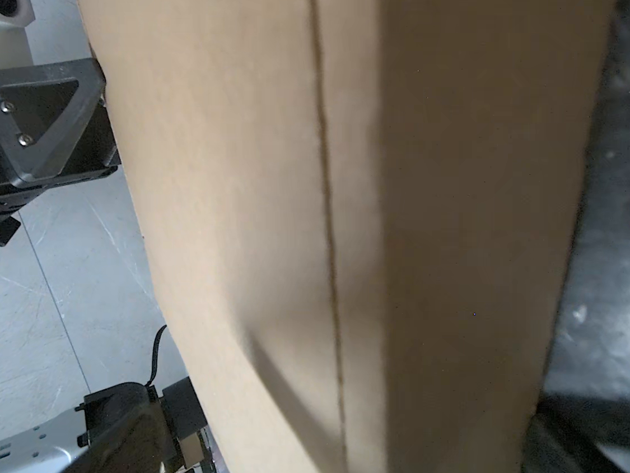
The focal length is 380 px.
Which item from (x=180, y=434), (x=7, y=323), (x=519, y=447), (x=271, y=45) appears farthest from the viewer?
(x=7, y=323)

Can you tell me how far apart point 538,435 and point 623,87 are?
72 millimetres

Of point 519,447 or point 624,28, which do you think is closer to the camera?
point 624,28

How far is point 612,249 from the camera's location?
0.066m

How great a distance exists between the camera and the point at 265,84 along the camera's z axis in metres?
0.055

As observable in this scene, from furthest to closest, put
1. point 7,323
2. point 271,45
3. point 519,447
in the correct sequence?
point 7,323 > point 519,447 > point 271,45

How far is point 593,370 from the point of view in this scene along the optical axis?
0.076 metres

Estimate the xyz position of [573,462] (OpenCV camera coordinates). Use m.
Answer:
(0.051, 0.041, 0.073)

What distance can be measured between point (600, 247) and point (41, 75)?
0.294 m

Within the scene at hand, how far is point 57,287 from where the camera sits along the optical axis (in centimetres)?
67.2

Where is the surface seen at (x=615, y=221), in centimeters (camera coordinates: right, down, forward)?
(5.5, -0.3, 6.4)

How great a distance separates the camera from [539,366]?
0.083 m

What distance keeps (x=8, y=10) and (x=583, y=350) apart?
14.71 inches

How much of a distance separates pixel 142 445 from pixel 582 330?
0.327 ft

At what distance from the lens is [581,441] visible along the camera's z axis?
0.075m

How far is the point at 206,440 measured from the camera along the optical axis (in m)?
0.519

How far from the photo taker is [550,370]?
8.5 cm

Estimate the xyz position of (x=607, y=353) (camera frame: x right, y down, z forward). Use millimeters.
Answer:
(59, 22, 73)

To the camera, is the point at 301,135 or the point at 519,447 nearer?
the point at 301,135

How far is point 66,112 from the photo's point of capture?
0.780 ft

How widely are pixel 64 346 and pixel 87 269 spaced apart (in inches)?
5.22

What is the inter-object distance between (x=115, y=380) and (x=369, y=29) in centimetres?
86.7

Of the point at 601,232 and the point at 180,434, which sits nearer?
the point at 601,232
